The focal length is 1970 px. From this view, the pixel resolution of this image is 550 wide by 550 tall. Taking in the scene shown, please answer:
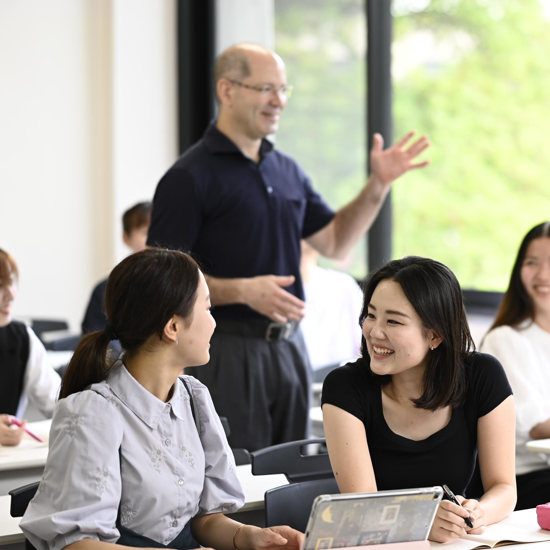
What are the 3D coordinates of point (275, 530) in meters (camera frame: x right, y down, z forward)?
(0.00, 0.50, 3.88)

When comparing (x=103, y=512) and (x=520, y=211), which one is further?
(x=520, y=211)

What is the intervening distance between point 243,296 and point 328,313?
357cm

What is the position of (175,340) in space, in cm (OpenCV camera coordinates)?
(-20, 13, 399)

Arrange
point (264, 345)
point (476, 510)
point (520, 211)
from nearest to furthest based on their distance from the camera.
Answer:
1. point (476, 510)
2. point (264, 345)
3. point (520, 211)

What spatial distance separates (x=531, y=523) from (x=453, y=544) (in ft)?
1.27

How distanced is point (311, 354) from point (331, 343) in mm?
159

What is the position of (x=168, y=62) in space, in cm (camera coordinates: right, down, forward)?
(-65, -130, 1208)

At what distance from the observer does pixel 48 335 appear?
38.1 ft

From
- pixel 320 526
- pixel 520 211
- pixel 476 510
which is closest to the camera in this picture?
pixel 320 526

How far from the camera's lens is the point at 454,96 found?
10374 millimetres

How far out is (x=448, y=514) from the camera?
3882 mm

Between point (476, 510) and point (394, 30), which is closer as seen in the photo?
point (476, 510)

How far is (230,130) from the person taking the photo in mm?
6799

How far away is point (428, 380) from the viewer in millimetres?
4506

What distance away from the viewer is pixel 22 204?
37.0 feet

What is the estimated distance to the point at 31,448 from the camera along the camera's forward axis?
591 centimetres

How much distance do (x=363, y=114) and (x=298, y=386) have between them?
428 cm

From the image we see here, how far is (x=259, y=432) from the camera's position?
6.51 meters

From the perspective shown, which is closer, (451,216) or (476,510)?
(476,510)

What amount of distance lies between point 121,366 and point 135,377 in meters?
0.04

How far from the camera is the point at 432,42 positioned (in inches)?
411

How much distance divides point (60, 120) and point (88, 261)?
88cm
